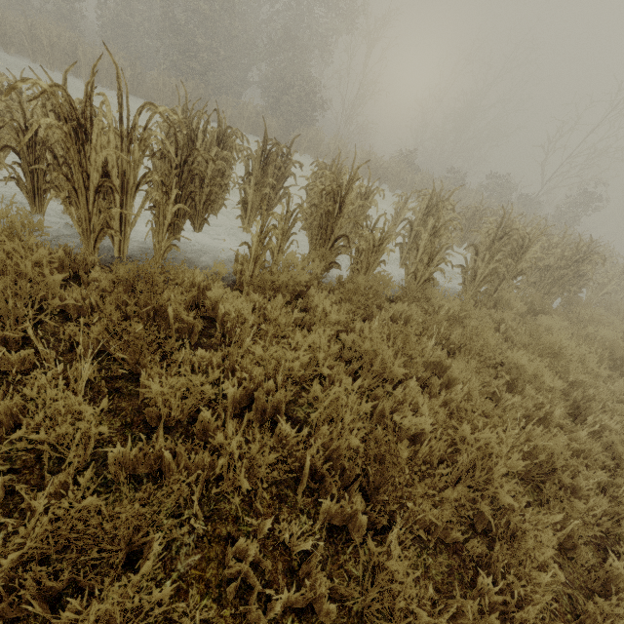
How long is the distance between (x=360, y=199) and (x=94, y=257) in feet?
16.3

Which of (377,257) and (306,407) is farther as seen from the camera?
(377,257)

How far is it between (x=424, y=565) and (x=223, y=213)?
6.89 m

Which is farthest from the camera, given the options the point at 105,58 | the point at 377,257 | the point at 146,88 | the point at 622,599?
the point at 146,88

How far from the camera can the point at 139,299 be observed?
109 inches

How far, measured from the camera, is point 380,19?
22.4 meters

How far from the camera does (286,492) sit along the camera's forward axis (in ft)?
7.31

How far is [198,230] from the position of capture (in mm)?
5320

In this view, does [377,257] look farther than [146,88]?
No

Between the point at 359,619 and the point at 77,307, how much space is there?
3239mm

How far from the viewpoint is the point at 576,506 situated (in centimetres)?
255

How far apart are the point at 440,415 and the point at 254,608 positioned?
81.6 inches

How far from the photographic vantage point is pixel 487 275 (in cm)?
616

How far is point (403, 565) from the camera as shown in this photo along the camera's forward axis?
1.81 metres

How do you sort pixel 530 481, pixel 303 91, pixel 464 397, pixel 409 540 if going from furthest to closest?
pixel 303 91, pixel 464 397, pixel 530 481, pixel 409 540

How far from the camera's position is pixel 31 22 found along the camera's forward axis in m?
14.7

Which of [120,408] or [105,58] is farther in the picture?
[105,58]

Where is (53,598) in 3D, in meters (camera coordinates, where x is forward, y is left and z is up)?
(1.48, 1.22, -1.35)

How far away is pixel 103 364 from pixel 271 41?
27.4 m

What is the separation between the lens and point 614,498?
302 cm

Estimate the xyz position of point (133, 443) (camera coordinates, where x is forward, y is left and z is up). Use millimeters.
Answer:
(2170, 1244, -912)

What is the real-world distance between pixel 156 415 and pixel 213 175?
4.61 meters

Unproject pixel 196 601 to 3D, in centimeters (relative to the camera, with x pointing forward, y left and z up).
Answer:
(162, 60, -151)
